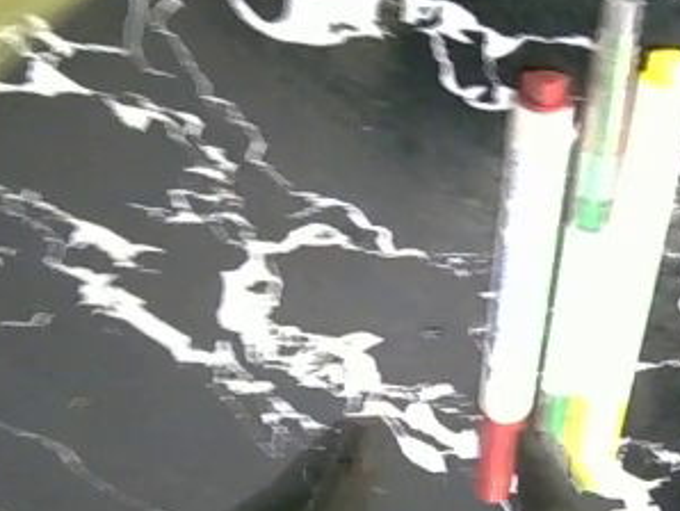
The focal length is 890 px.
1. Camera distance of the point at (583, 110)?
0.201 m
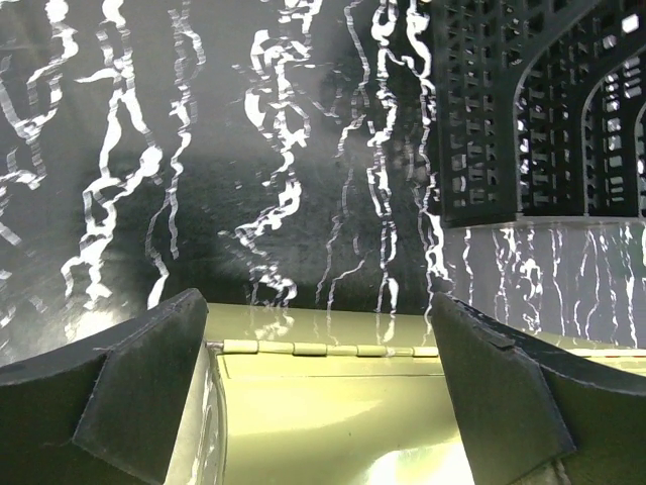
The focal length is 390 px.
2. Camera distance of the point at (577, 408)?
0.065 m
